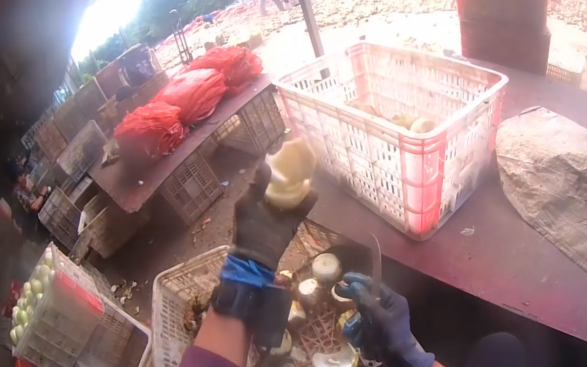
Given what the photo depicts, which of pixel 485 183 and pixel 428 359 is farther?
pixel 485 183

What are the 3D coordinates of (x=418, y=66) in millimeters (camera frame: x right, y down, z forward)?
(286, -292, 604)

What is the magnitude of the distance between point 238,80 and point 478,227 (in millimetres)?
1238

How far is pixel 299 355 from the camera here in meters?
0.524

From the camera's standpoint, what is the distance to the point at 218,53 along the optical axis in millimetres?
1357

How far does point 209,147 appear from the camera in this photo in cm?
169.6

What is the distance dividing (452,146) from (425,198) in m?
0.103

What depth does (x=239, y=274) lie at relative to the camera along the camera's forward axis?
0.935 feet

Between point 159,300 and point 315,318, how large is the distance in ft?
1.807

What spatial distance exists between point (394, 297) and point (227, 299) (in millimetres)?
197

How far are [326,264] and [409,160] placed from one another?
30.2 cm

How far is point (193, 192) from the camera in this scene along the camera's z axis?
1260 millimetres

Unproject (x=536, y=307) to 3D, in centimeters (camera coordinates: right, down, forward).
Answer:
(41.3, 21.2, 32.7)

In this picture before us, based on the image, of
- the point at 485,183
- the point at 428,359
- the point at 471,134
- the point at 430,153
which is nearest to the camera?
the point at 428,359

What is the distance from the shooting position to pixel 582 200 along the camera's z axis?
34.9 cm

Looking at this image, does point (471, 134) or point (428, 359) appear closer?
point (428, 359)

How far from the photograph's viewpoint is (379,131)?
17.14 inches

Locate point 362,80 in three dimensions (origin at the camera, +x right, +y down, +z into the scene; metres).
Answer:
(0.190, -0.303, 0.781)

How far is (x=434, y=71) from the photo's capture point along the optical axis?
0.571 meters

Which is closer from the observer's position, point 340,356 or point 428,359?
point 428,359

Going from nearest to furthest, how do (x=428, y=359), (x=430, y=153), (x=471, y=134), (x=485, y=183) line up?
(x=428, y=359) → (x=430, y=153) → (x=471, y=134) → (x=485, y=183)

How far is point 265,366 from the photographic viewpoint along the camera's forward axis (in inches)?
20.98

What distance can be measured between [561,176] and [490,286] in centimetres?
29.2
